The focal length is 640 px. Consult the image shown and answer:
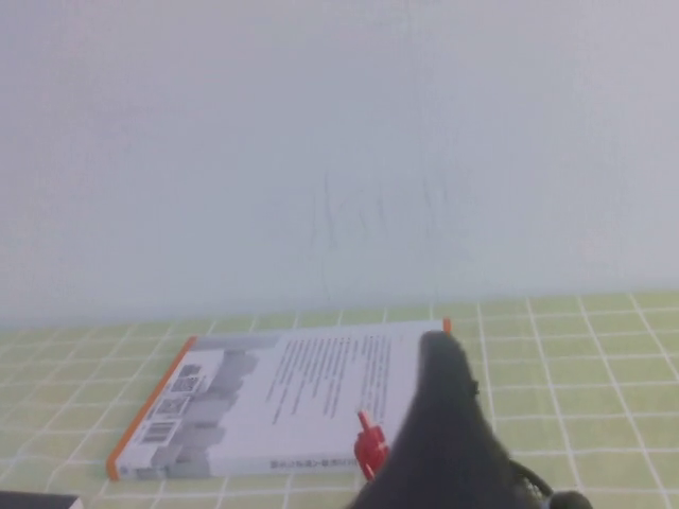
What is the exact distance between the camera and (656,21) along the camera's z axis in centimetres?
54.0

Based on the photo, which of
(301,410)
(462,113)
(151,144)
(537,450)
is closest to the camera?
(537,450)

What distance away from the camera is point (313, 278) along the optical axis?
27.47 inches

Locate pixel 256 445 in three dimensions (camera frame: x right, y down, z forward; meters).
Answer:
(-0.055, 0.137, 0.475)

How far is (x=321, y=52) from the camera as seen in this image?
23.42 inches

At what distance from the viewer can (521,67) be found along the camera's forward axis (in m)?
0.571

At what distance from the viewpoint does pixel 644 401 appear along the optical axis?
479 millimetres

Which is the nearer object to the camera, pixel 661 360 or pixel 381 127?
pixel 661 360

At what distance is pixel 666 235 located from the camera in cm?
61.3

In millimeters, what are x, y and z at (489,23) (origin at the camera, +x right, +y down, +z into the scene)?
(138, -207, 561)

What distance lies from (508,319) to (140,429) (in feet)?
1.153

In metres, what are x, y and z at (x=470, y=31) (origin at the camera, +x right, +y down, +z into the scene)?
(0.122, -0.202, 0.566)

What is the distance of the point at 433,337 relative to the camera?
58.2 centimetres

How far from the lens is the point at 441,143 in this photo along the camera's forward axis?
61.1 cm

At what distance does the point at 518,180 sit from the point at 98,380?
0.455 metres

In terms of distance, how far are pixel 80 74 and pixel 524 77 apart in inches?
16.94

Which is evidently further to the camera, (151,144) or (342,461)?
(151,144)

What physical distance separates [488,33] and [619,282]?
276 millimetres

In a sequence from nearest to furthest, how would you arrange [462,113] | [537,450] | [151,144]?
[537,450] → [462,113] → [151,144]

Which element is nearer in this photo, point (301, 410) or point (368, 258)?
point (301, 410)

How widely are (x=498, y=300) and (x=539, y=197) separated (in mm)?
115

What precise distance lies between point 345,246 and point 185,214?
0.177 meters

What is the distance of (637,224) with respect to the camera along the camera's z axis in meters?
0.613
